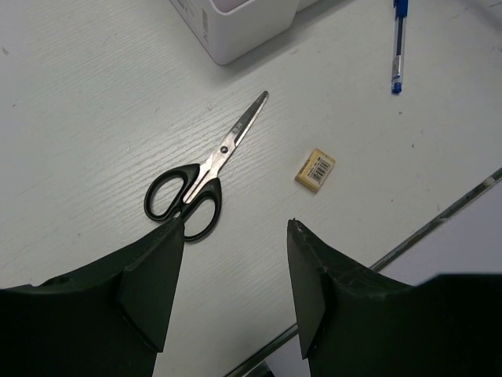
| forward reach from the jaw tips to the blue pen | 0.250 m |
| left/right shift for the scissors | 0.034 m to the left |
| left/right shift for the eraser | 0.066 m to the right |
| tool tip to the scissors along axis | 0.092 m |
